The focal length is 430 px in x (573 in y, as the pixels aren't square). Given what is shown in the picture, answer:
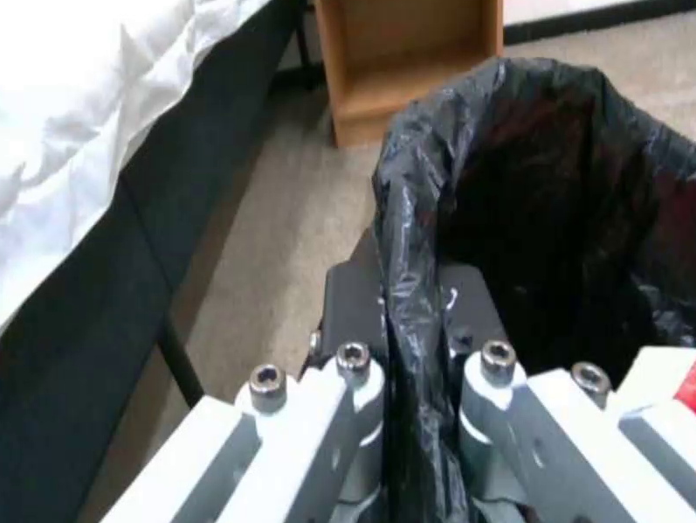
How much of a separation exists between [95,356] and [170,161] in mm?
197

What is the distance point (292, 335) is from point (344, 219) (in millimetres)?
245

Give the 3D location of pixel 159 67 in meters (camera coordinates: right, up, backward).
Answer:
(-0.171, 0.132, -0.388)

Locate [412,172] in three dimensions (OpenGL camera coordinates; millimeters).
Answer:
(19, 19, -123)

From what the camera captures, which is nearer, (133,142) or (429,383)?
(429,383)

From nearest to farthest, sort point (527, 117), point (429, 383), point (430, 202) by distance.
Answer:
1. point (429, 383)
2. point (430, 202)
3. point (527, 117)

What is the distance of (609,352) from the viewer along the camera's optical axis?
0.732 feet

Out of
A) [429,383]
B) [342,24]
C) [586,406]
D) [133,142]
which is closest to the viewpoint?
[586,406]

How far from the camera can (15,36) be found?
24.6cm

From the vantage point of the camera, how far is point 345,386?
0.08m

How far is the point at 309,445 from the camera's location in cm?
7.2

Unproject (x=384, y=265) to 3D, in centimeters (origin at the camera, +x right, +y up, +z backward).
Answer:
(1.0, -0.1, -11.2)

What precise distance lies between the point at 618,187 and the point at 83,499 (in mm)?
406

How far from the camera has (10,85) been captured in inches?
9.51

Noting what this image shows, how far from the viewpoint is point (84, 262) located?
14.04 inches

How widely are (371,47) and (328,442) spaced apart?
1257 mm

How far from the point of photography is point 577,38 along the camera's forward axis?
119.2 centimetres

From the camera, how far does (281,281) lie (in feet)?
2.57

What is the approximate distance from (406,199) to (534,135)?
90mm

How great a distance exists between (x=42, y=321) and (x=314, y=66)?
3.808ft

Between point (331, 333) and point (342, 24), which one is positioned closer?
point (331, 333)

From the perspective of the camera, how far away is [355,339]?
9.8 cm

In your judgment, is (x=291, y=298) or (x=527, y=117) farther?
(x=291, y=298)
